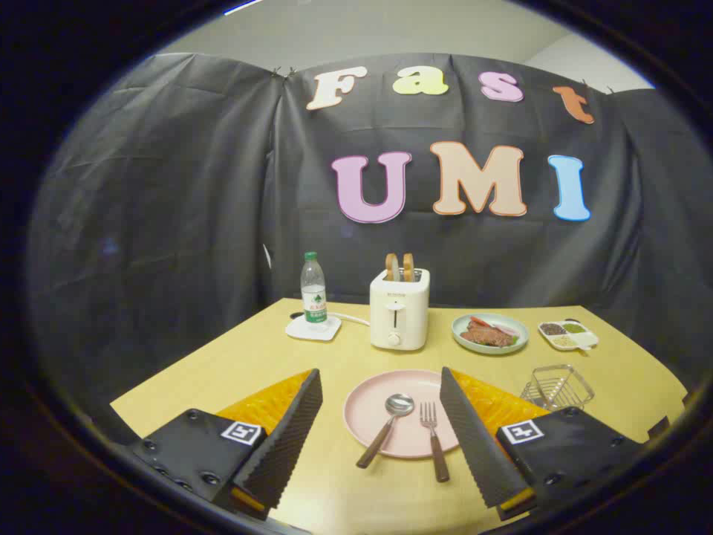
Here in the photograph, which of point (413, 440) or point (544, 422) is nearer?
point (544, 422)

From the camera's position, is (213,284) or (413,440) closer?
(413,440)

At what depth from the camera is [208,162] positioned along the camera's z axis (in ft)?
2.301

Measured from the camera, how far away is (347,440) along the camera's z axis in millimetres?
255

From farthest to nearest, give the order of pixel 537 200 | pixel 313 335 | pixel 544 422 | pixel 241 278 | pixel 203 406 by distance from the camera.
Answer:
pixel 241 278, pixel 537 200, pixel 313 335, pixel 203 406, pixel 544 422

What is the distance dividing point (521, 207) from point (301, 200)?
2.804 feet

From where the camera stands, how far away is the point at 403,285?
1.593ft

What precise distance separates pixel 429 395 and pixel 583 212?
0.941 metres

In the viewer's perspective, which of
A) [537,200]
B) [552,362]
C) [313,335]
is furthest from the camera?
[537,200]

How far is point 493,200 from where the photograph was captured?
73.7cm

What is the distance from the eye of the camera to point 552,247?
26.68 inches

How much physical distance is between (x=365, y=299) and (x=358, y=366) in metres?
0.495

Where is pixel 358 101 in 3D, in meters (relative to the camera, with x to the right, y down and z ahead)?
(-0.024, -0.836, 0.827)

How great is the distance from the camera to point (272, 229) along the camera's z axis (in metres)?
0.947

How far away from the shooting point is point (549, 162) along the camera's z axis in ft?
2.057

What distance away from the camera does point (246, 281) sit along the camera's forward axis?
917 millimetres

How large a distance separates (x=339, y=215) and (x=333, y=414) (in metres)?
0.786

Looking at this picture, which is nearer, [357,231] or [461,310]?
[461,310]

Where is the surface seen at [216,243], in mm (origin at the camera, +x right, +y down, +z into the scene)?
(-527, -107, 800)

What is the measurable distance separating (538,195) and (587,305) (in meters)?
0.557

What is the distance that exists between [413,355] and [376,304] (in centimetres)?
15.3

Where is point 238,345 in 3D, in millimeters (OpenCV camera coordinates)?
(-304, 219, 535)

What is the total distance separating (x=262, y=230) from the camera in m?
0.956
